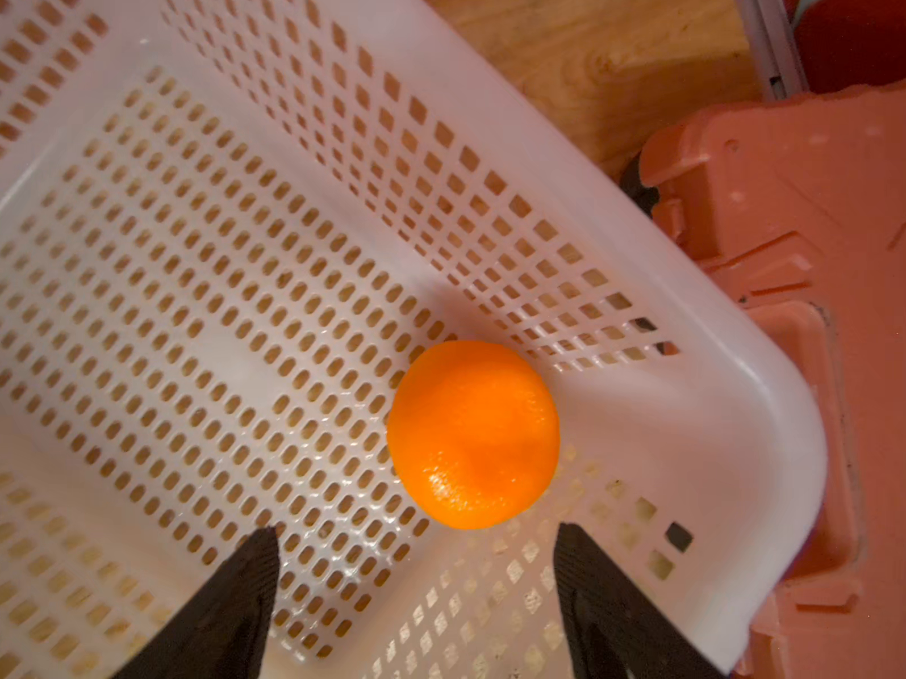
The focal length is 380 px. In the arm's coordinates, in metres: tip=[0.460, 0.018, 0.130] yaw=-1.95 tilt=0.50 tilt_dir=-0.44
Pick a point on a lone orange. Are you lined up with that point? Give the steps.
Lone orange: pixel (471, 433)
Going straight down, the gripper lands at: (416, 465)
Offset right in the picture: about 0.023 m
Offset up in the picture: about 0.013 m
Picture right, in the arm's axes = (cos(yaw), sin(yaw)) = (cos(-1.95), sin(-1.95)) = (-0.370, -0.929)
Picture up, in the arm's axes = (-sin(yaw), cos(yaw)) = (0.929, -0.370)
Move = offset right * picture right + offset up * picture up = 0.023 * (-0.370, -0.929) + 0.013 * (0.929, -0.370) = (0.004, -0.026) m
Target = tip + move = (0.460, 0.018) + (0.004, -0.026) = (0.464, -0.008) m
Length of the move = sqrt(0.004^2 + (-0.026)^2) = 0.026 m
Lined up (within 0.02 m)? 0.026 >= 0.02, so no
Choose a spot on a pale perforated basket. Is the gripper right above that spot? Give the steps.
Pale perforated basket: pixel (741, 376)
Going straight down, the gripper lands at: (416, 465)
Offset right in the picture: about 0.094 m
Offset up in the picture: about 0.040 m
Picture right, in the arm's axes = (cos(yaw), sin(yaw)) = (cos(-1.95), sin(-1.95)) = (-0.370, -0.929)
Picture up, in the arm's axes = (-sin(yaw), cos(yaw)) = (0.929, -0.370)
Move = offset right * picture right + offset up * picture up = 0.094 * (-0.370, -0.929) + 0.040 * (0.929, -0.370) = (0.002, -0.102) m
Target = tip + move = (0.460, 0.018) + (0.002, -0.102) = (0.462, -0.084) m
Length of the move = sqrt(0.002^2 + (-0.102)^2) = 0.102 m
Lined up (within 0.02 m)? 0.102 >= 0.02, so no
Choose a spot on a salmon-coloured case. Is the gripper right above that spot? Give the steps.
Salmon-coloured case: pixel (858, 294)
Going straight down, the gripper lands at: (416, 465)
Offset right in the picture: about 0.190 m
Offset up in the picture: about 0.068 m
Picture right, in the arm's axes = (cos(yaw), sin(yaw)) = (cos(-1.95), sin(-1.95)) = (-0.370, -0.929)
Picture up, in the arm's axes = (-sin(yaw), cos(yaw)) = (0.929, -0.370)
Move = offset right * picture right + offset up * picture up = 0.190 * (-0.370, -0.929) + 0.068 * (0.929, -0.370) = (-0.007, -0.202) m
Target = tip + move = (0.460, 0.018) + (-0.007, -0.202) = (0.453, -0.184) m
Length of the move = sqrt((-0.007)^2 + (-0.202)^2) = 0.202 m
Lined up (within 0.02 m)? 0.202 >= 0.02, so no
